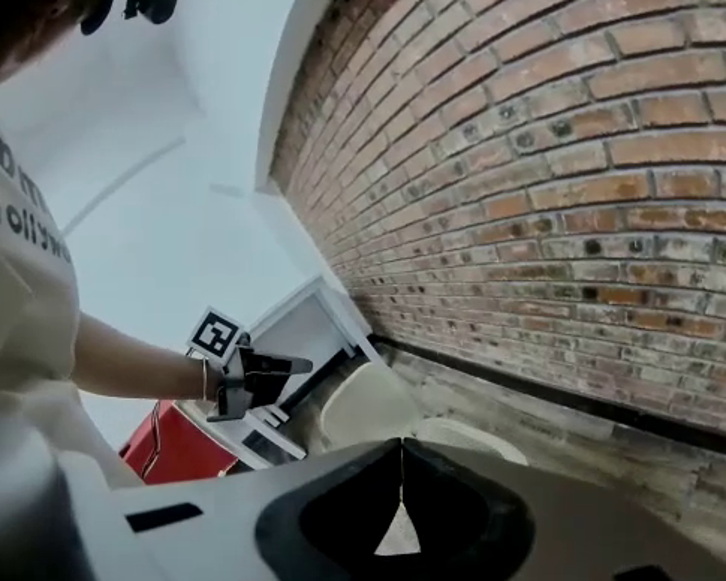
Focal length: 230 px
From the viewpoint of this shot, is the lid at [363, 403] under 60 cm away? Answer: yes
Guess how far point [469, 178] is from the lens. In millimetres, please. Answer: 495 mm
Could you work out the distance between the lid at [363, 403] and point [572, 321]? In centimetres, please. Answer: 56.5 cm
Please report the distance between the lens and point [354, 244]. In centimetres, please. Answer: 116.8 cm
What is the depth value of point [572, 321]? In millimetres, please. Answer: 434 mm
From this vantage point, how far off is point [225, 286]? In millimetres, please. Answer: 1471 mm
